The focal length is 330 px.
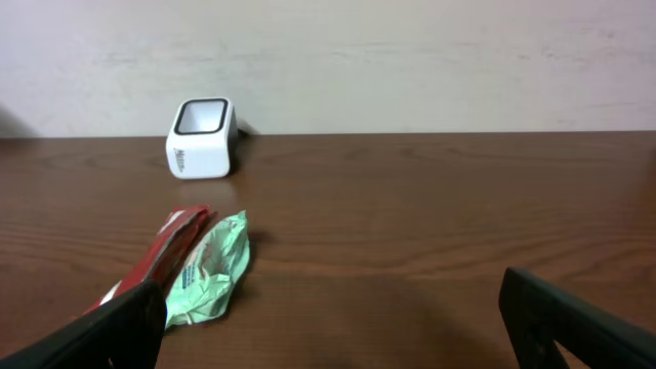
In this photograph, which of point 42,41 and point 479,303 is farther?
point 42,41

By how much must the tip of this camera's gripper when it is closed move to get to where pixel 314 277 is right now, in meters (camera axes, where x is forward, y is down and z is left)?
(0.224, 0.055, 0.010)

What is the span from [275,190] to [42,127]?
21.34 inches

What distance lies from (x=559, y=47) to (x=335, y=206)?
1.407 feet

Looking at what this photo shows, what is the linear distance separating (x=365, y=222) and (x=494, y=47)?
35.9cm

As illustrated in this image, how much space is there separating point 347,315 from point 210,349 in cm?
11.3

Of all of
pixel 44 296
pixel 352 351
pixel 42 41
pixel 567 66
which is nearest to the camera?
pixel 352 351

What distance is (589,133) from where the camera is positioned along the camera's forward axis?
56.1cm

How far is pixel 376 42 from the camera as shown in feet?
1.711

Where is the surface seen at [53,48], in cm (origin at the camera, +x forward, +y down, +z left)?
(56.8, -23.2, 46.7)

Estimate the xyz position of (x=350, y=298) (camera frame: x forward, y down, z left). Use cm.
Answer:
(29.5, 10.3, -2.2)

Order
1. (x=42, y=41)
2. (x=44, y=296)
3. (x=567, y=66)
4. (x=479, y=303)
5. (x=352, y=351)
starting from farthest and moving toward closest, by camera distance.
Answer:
(x=42, y=41), (x=567, y=66), (x=44, y=296), (x=479, y=303), (x=352, y=351)

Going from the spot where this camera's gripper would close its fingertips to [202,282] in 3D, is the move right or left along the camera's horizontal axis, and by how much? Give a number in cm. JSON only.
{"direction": "left", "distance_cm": 9.8}

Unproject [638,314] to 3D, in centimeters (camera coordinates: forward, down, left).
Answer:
(26.8, 10.6, -25.4)

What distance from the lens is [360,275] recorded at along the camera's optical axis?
0.318 m

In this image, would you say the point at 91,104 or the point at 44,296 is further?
the point at 91,104

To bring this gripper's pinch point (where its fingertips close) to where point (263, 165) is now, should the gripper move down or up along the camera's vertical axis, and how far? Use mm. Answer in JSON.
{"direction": "up", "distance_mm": 62}

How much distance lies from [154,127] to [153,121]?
0.013 metres

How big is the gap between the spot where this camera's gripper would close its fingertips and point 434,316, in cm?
21.6

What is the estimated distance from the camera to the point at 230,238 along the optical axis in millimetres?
305

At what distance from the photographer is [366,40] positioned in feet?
1.709

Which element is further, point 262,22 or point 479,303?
point 262,22

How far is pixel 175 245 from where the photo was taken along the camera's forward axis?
330 millimetres

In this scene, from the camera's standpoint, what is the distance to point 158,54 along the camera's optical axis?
0.559 metres

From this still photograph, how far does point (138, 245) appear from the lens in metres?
0.371

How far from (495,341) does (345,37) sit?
1.484 feet

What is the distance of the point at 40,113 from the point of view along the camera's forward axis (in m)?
0.636
